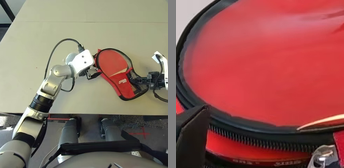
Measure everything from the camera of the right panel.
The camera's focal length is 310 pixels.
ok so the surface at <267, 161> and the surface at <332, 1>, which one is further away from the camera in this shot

the surface at <332, 1>

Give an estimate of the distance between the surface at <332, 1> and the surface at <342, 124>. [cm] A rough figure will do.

roughly 9cm

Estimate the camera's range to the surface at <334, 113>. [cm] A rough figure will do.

roughly 15cm

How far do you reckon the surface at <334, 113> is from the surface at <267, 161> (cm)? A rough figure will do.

roughly 4cm

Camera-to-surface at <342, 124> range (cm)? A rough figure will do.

roughly 14cm

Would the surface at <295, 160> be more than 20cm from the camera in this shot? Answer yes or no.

no

